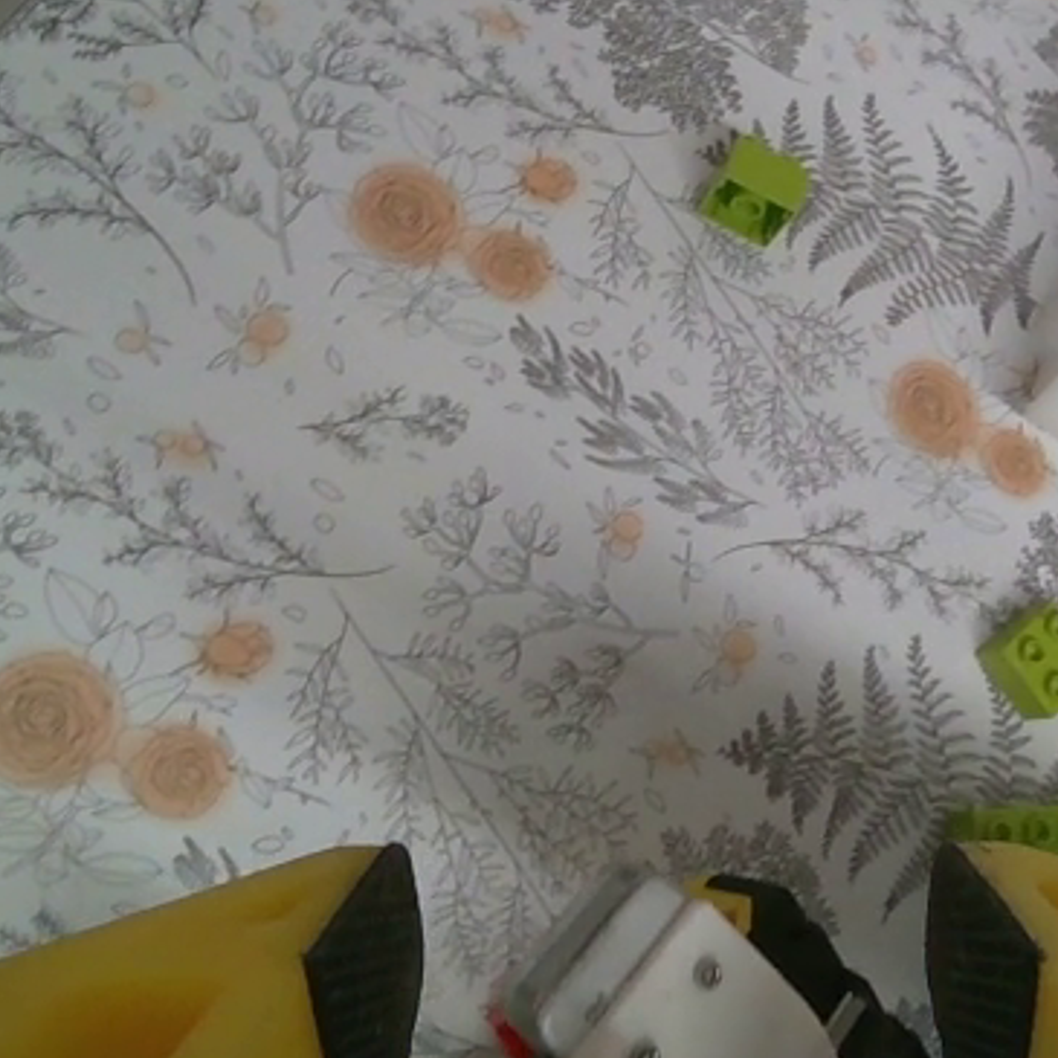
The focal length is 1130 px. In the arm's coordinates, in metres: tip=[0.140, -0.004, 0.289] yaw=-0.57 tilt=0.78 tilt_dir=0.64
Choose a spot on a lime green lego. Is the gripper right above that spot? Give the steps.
Lime green lego: at (755, 192)
Where the gripper would land: (371, 824)
Error right in the image ≈ 0.122 m
Error up in the image ≈ 0.221 m
Image right, in the arm's axes = (cos(yaw), sin(yaw)) = (cos(-0.57), sin(-0.57)) = (0.842, -0.540)
Image up, in the arm's axes = (-sin(yaw), cos(yaw)) = (0.540, 0.842)
Move = error right × image right + error up × image up = 0.122 × (0.842, -0.540) + 0.221 × (0.540, 0.842) = (0.222, 0.120) m
New position = tip + move = (0.140, -0.004) + (0.222, 0.120) = (0.362, 0.116) m
Length of the move = √(0.222² + 0.120²) = 0.252 m
Lined up (within 0.02 m)? 0.252 ≥ 0.02, so no
